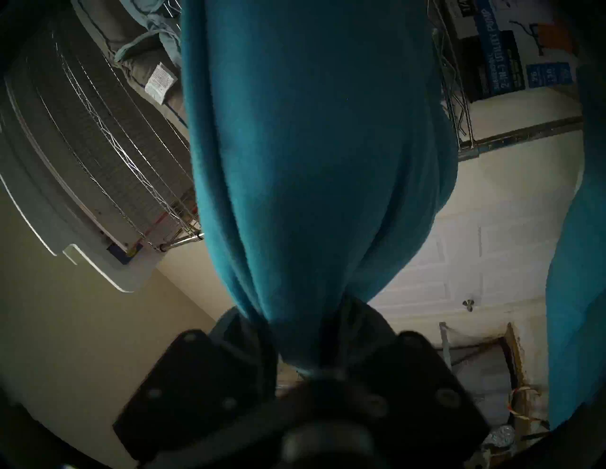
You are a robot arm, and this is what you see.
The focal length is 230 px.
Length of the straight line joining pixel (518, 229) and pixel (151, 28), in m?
Around 1.527 m
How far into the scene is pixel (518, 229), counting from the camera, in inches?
Around 37.8 in
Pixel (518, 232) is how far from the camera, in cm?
Around 97.1 cm
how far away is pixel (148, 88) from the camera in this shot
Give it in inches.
Around 17.0 in
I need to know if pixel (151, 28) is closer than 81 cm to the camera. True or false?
True
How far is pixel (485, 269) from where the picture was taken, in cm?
Around 116.6 cm
